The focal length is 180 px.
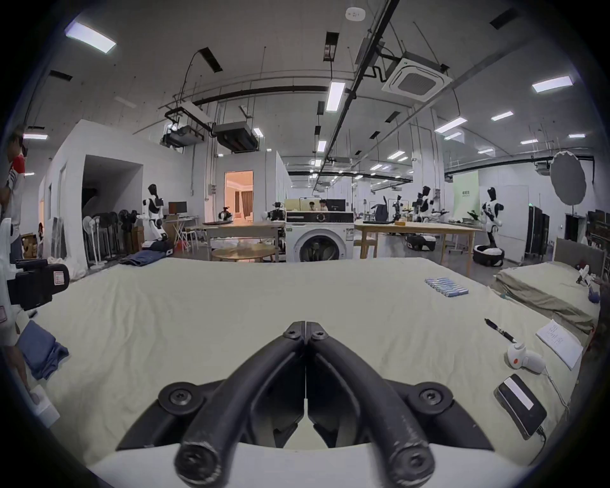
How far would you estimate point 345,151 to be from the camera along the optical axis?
8482 mm

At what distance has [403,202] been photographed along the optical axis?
6363mm

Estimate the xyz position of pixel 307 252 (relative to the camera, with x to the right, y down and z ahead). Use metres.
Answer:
(0.022, 0.074, 1.605)

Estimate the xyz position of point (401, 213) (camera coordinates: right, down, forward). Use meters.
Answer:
(3.698, -1.185, 6.215)

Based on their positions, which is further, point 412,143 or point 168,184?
point 412,143

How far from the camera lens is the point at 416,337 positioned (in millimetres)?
352

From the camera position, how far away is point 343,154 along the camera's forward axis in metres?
8.55

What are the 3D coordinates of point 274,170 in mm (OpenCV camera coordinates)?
(-1116, -2702, 6201)

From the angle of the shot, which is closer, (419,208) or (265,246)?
(265,246)

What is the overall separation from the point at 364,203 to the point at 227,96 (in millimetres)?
7059

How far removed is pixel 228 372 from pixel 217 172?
7236 millimetres

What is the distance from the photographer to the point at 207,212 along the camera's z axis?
5787mm

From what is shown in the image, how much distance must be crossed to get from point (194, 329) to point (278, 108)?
8152 millimetres

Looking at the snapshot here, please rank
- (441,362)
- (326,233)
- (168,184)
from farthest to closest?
(168,184), (326,233), (441,362)

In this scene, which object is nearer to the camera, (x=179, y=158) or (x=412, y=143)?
(x=179, y=158)

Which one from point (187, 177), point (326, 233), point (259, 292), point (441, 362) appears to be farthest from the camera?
point (187, 177)

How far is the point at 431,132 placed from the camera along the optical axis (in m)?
4.95

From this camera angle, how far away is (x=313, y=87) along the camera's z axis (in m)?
3.05

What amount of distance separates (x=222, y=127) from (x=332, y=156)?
18.505 feet

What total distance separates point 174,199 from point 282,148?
5855 millimetres

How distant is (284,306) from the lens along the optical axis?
1.764ft

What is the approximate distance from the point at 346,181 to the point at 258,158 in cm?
428.8

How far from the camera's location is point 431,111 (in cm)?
472.3
